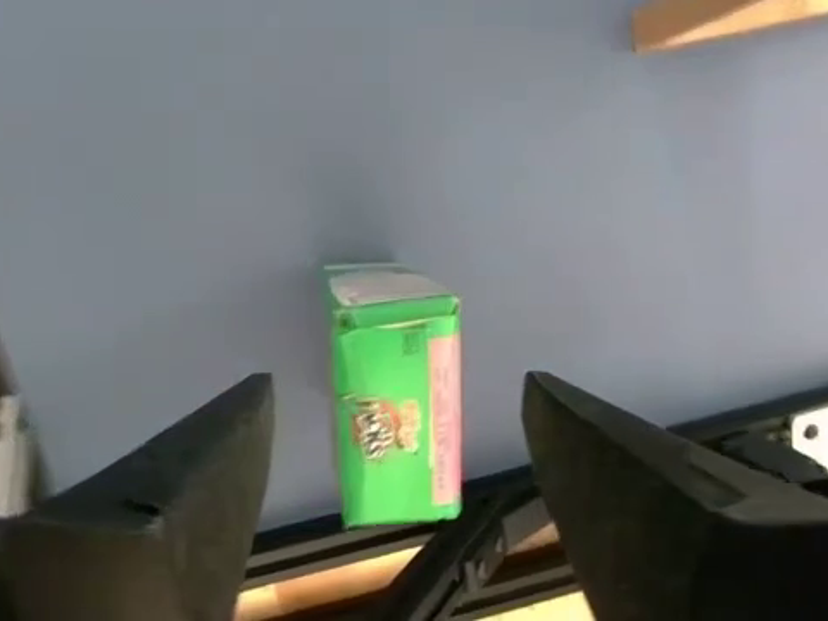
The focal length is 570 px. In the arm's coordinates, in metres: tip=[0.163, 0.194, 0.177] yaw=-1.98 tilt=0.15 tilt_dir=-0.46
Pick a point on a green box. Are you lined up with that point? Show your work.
Green box: pixel (394, 311)
Spot straight below the gripper: (387, 326)
Error right in the picture: about 0.002 m
Error up in the picture: about 0.004 m
Picture right, in the arm's axes = (cos(yaw), sin(yaw)) = (cos(-1.98), sin(-1.98)) = (-0.398, -0.917)
Picture up, in the arm's axes = (-sin(yaw), cos(yaw)) = (0.917, -0.398)
Move = error right * picture right + error up * picture up = 0.002 * (-0.398, -0.917) + 0.004 * (0.917, -0.398) = (0.003, -0.003) m
Target = tip + move = (0.163, 0.194) + (0.003, -0.003) = (0.166, 0.191) m
Distance to move = sqrt(0.003^2 + (-0.003)^2) = 0.004 m
Lined up (within 0.02 m)? 0.004 < 0.02, so yes
